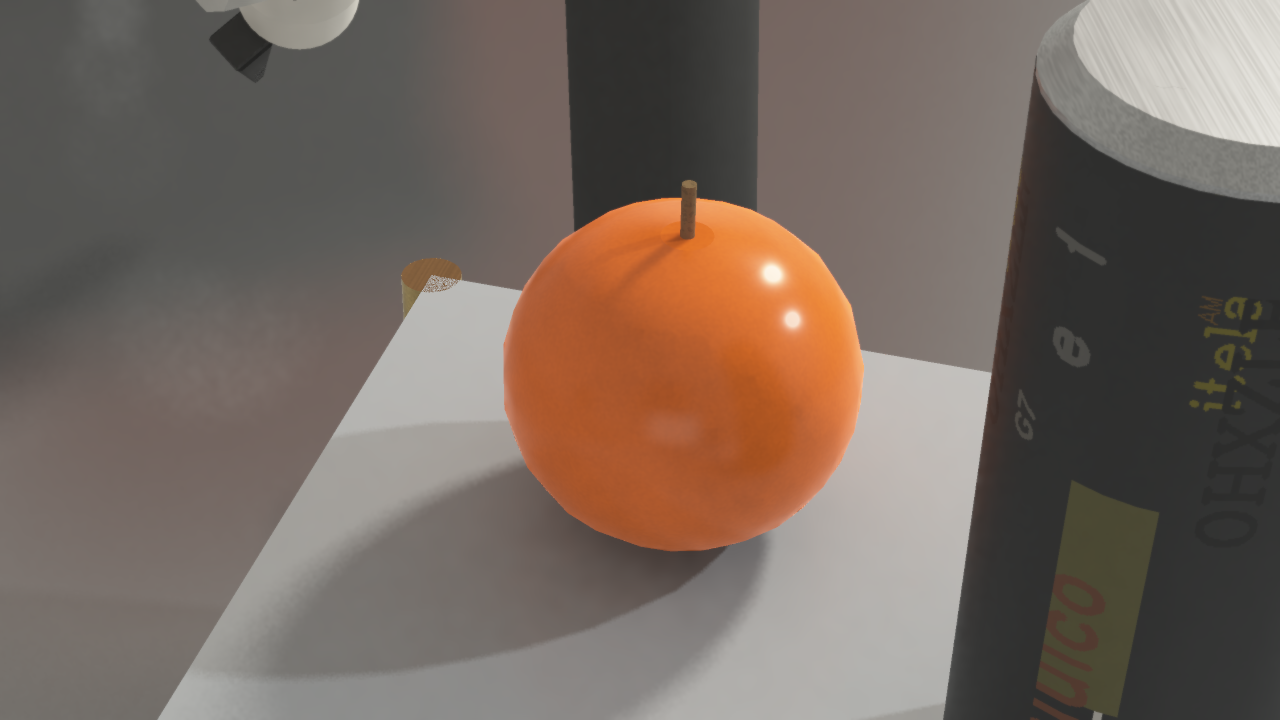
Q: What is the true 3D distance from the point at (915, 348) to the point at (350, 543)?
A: 88.1 centimeters
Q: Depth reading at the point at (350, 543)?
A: 40.1 centimeters
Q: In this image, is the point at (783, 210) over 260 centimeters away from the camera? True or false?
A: False
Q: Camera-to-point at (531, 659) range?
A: 37.9 centimeters
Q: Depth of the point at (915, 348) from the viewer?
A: 125.7 centimeters
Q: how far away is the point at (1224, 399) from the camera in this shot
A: 27.4 centimeters
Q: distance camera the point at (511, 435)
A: 42.6 centimeters
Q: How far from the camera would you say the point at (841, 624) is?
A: 38.7 centimeters
